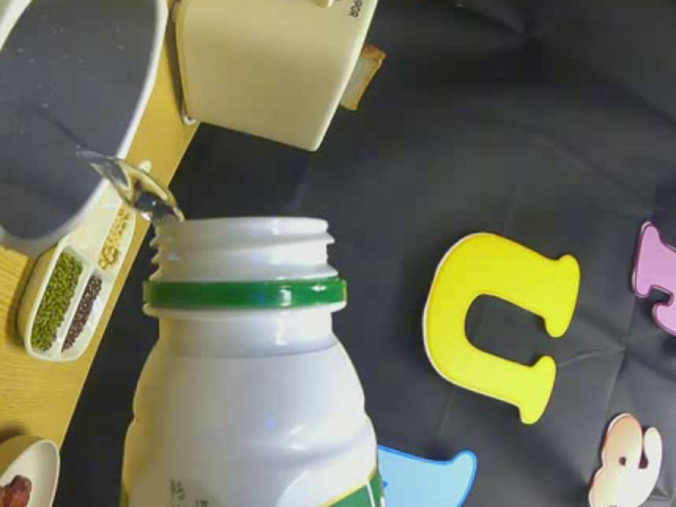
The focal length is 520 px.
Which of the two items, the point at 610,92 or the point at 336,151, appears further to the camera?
the point at 610,92

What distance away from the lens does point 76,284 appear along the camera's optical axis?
35.2cm

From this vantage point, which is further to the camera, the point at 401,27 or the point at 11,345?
the point at 401,27

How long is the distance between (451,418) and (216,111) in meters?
0.604

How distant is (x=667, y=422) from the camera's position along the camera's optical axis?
2.816ft

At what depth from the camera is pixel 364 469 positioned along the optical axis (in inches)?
3.58

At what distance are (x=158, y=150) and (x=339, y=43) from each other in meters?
0.250

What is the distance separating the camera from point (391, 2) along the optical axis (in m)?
0.907

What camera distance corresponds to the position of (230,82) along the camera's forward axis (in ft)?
1.511

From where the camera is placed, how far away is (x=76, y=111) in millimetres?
123

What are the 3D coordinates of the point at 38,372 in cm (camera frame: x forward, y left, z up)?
(37.2, 25.1, -11.0)

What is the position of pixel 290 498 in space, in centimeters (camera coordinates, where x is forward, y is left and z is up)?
(7.9, 0.7, -4.8)

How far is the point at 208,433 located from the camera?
0.081 metres

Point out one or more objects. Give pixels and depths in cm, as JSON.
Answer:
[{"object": "cream toaster", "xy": [268, 46], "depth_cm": 40.2}]

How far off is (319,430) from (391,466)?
71.2 centimetres

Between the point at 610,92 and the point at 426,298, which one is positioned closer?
the point at 426,298

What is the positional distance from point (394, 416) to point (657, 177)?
812 mm

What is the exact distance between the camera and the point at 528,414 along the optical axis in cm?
78.7
